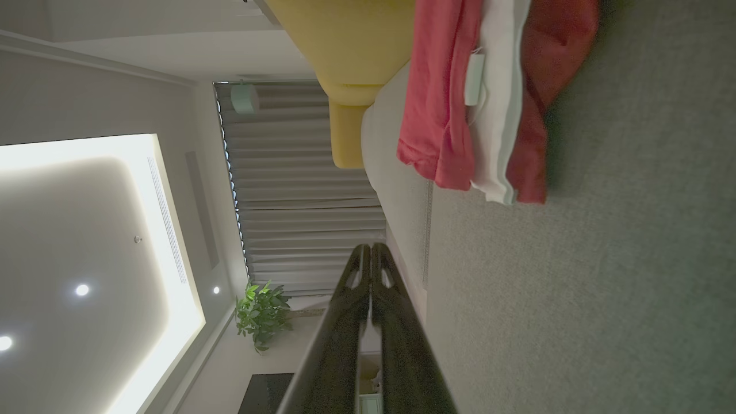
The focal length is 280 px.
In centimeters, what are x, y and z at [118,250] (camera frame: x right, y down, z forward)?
(-192.8, 16.4, 212.6)

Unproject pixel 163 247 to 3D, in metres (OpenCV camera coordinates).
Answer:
(-1.922, 0.167, 2.615)

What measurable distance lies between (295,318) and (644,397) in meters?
4.012

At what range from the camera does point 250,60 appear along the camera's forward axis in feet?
7.382

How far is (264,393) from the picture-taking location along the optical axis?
2752 millimetres

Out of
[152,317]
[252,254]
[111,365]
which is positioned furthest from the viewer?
[252,254]

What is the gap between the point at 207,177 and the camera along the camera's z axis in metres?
3.587

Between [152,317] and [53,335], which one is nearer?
[53,335]

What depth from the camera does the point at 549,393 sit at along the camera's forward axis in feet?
0.525

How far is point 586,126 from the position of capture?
13.0cm

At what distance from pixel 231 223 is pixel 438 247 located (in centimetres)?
396.8

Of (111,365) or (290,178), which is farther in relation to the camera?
(290,178)

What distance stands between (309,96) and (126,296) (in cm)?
273.5

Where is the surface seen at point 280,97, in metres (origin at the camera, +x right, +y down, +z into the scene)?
(-1.058, -1.594, 3.389)

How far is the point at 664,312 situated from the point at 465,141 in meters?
0.123

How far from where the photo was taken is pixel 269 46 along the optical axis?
1.849 meters

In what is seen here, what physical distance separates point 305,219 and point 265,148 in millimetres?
1045

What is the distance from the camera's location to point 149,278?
2433 millimetres

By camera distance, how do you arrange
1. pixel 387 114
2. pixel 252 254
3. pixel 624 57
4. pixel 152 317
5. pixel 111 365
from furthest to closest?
pixel 252 254 → pixel 152 317 → pixel 111 365 → pixel 387 114 → pixel 624 57

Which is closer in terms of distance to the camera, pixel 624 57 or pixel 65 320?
pixel 624 57

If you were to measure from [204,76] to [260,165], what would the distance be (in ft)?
3.668

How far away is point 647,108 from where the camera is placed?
4.07 inches

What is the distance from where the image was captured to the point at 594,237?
0.129 meters
